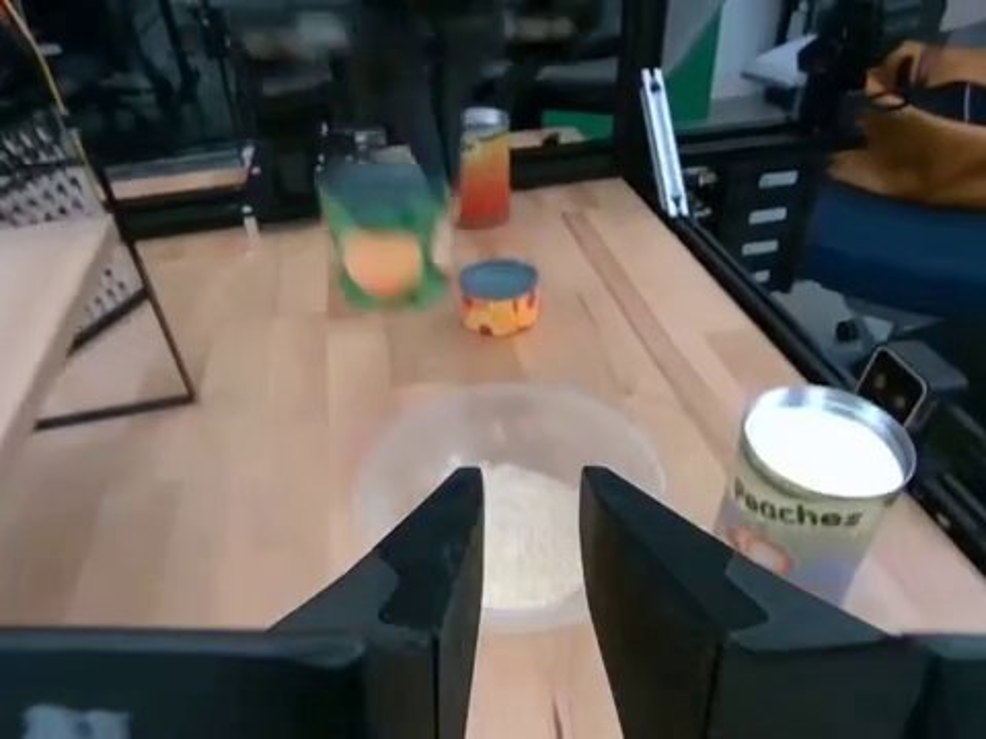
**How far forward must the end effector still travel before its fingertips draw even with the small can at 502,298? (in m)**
0.394 meters.

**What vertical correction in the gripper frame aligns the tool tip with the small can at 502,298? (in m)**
Down by 0.060 meters.

